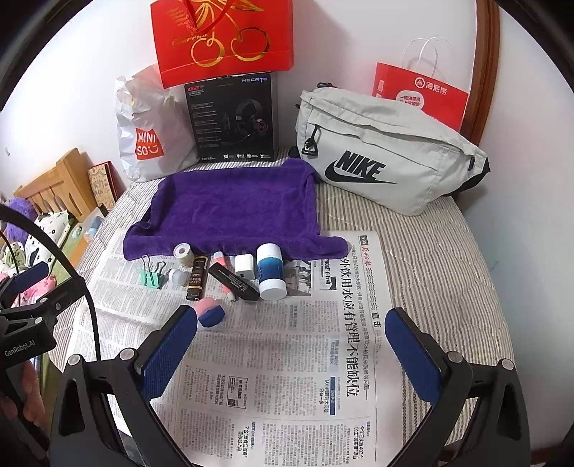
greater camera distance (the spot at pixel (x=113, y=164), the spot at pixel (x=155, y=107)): the spot at pixel (x=113, y=164)
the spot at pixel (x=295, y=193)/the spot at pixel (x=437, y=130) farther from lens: the spot at pixel (x=295, y=193)
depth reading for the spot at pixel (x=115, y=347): 223 mm
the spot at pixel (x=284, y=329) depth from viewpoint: 264 mm
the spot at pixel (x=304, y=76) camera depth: 433 mm
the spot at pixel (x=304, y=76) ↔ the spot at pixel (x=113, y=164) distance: 785 mm
